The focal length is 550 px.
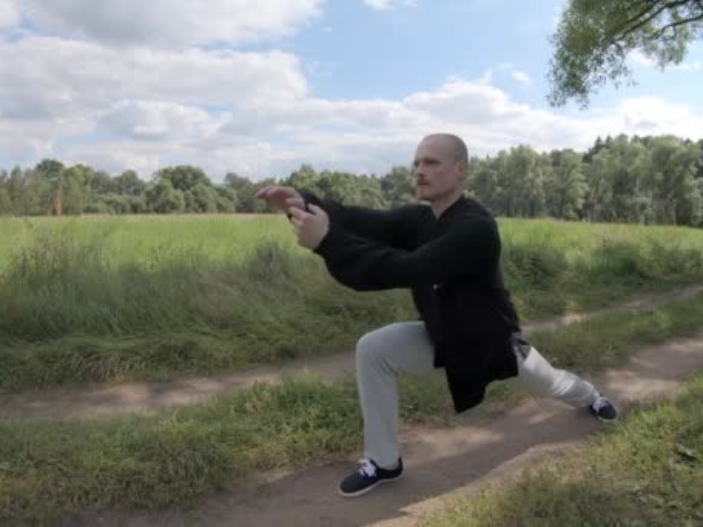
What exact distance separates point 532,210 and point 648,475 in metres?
77.8

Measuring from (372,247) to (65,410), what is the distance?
3499 mm

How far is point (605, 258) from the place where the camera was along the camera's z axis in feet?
41.5

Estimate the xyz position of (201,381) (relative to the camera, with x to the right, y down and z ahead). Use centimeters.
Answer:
(-148, 117, 552)

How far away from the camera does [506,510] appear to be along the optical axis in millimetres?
2872

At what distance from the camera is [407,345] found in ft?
10.8

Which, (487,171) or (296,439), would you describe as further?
(487,171)

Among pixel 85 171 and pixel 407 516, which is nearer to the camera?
pixel 407 516

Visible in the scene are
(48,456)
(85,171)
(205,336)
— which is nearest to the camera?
(48,456)

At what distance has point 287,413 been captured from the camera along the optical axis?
13.6ft

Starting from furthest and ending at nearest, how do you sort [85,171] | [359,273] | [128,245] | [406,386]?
1. [85,171]
2. [128,245]
3. [406,386]
4. [359,273]

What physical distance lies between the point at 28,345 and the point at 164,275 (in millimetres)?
2057

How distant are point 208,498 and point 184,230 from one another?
10853 mm

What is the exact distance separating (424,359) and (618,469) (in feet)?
4.52

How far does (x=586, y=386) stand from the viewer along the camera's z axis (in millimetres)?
4146

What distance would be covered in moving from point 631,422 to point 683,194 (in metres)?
68.5

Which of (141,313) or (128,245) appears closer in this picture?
(141,313)

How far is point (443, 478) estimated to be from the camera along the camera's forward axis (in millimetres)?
3539

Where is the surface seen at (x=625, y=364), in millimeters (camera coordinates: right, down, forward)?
(3038, 1121, 5938)

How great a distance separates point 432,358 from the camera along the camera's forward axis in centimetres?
334

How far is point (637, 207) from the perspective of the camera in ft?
208

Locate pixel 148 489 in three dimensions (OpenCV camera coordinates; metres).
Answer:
(-1.16, 1.30, 3.22)

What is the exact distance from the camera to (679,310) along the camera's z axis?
28.3 ft
